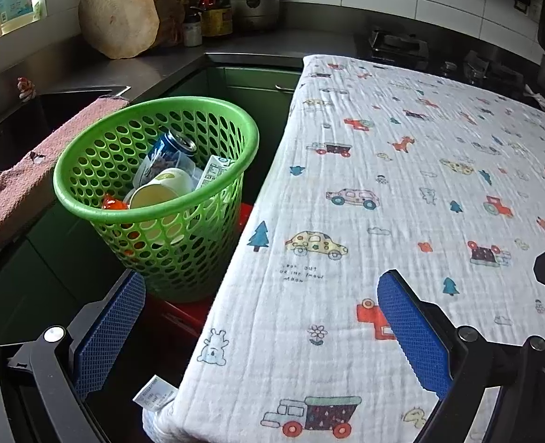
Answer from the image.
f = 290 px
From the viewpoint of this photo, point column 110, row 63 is 71.3 cm away.
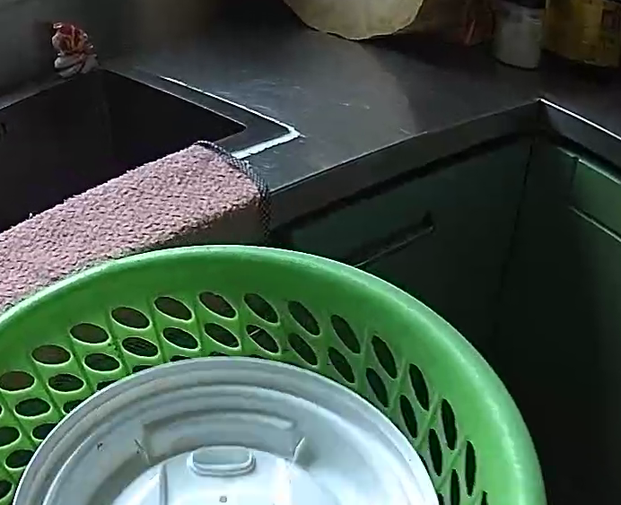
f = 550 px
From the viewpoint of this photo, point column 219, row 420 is 13.3 cm away.
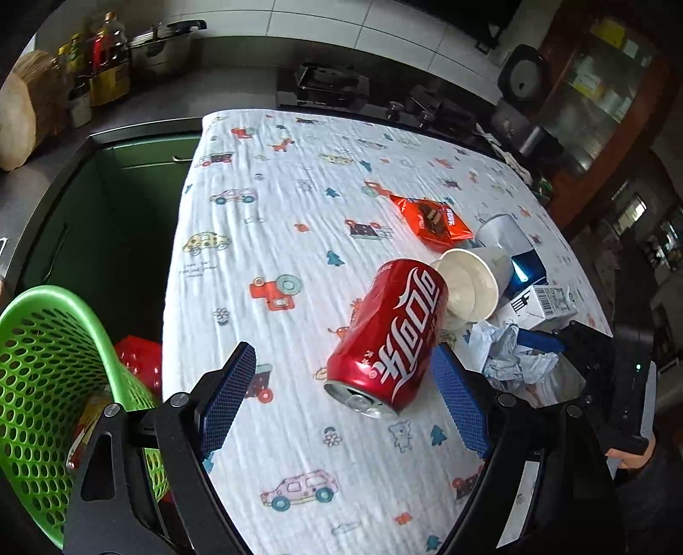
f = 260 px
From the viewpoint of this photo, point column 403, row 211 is 31.0 cm away.
